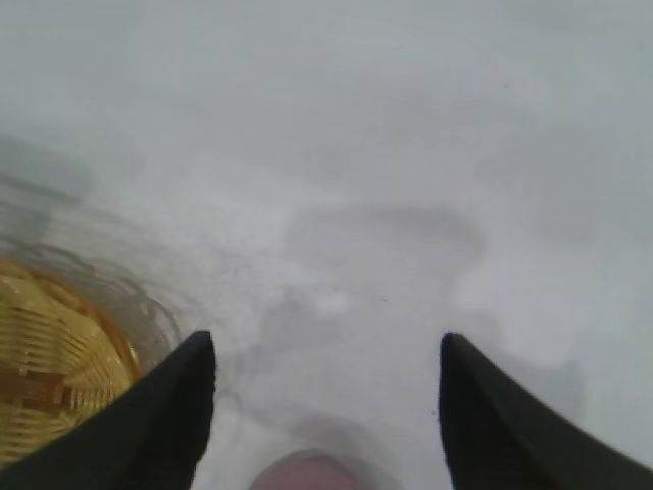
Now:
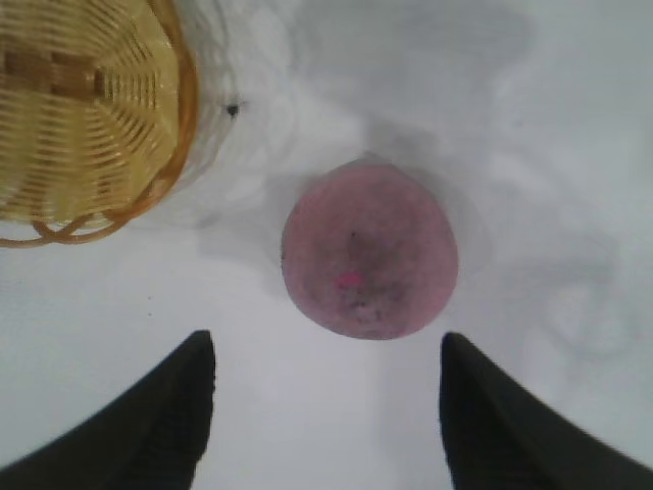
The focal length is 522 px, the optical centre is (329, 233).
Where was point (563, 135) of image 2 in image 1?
hidden
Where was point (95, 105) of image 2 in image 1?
[60, 417]
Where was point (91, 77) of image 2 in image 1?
[60, 391]
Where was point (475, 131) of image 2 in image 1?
[397, 416]
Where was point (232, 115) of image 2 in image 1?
hidden
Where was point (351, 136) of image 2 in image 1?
[290, 426]
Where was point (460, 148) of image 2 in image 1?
[387, 432]
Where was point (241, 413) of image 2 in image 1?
out of view
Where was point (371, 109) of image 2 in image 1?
[306, 401]
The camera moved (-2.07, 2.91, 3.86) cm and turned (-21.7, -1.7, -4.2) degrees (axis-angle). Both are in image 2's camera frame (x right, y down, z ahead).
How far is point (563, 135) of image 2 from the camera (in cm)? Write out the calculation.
In image 1: hidden, so can't triangulate
Depth by eye ≈ 18.4 cm
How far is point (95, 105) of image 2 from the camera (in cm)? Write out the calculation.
In image 1: (60, 417)
Lens distortion: small
With the camera's turn undone = (60, 417) rotated by (21.7, 1.7, 4.2) degrees = (87, 193)
Parallax in y = 193 - 105 = 88 px
Pixels from centre = 193 - 233 = -40 px
Depth = (focal length · move down - pixels from centre · move ahead) / parallax = (522 · 2.91 - (-40) · 3.86) / 88 = (1519.02 - (-154.4)) / 88 = 1673.42 / 88 = 19.0 cm
